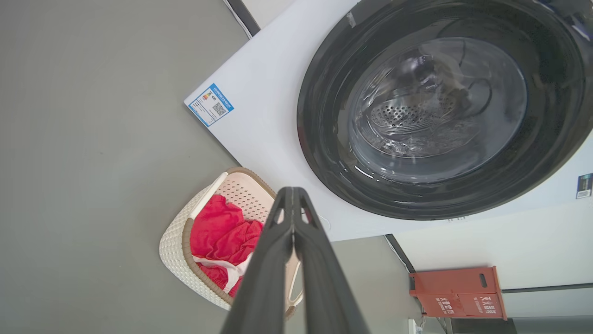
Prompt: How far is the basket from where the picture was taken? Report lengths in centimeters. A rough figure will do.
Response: 37 cm

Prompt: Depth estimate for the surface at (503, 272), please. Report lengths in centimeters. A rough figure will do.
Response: 142 cm

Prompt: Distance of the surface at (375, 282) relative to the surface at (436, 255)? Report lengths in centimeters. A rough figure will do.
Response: 62 cm

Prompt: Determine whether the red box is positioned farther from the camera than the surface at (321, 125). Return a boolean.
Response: True

